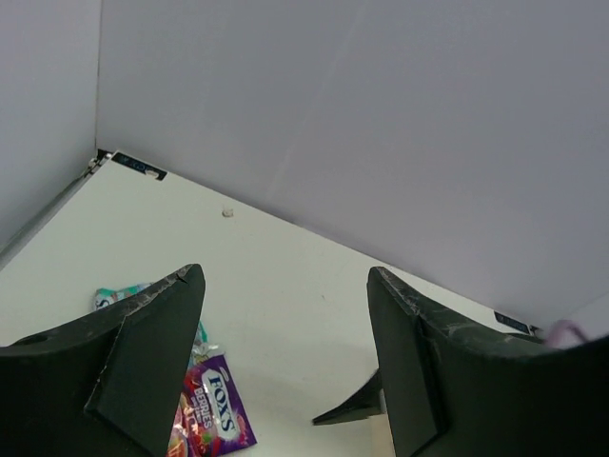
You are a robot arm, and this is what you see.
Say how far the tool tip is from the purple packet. About 43.2 cm
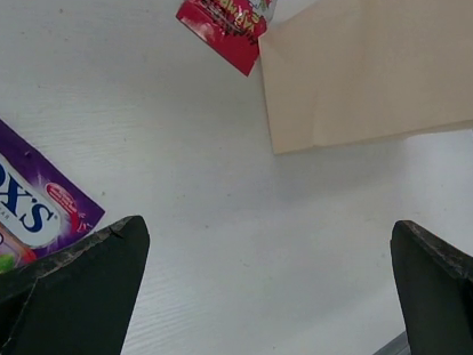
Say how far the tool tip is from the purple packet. About 19.8 cm
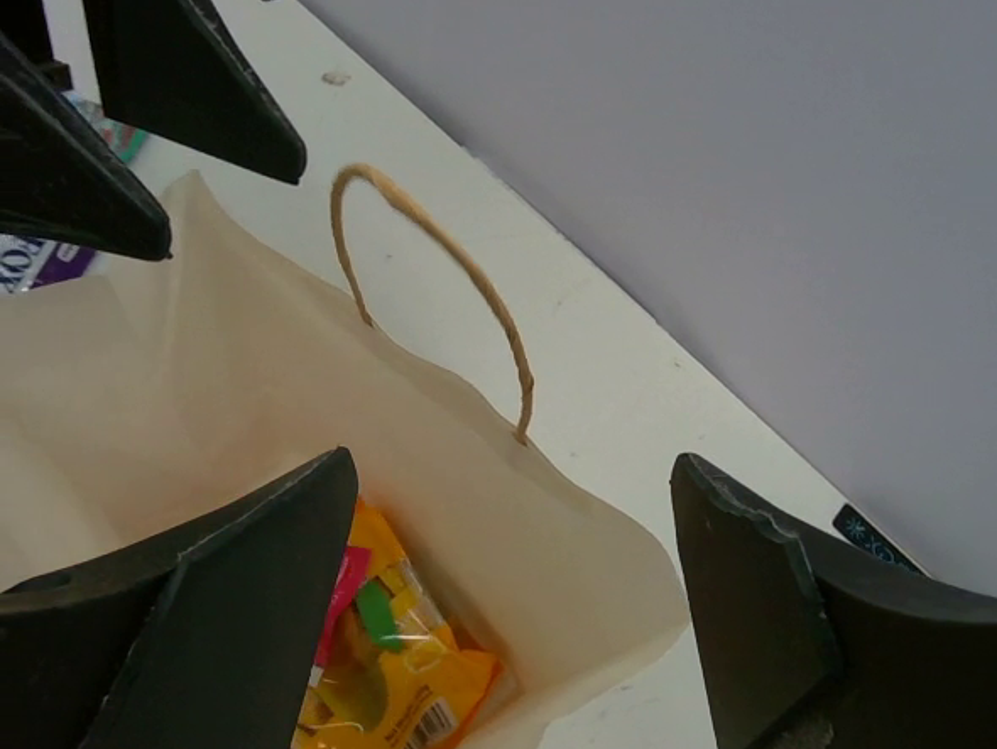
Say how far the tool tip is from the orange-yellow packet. About 32.0 cm
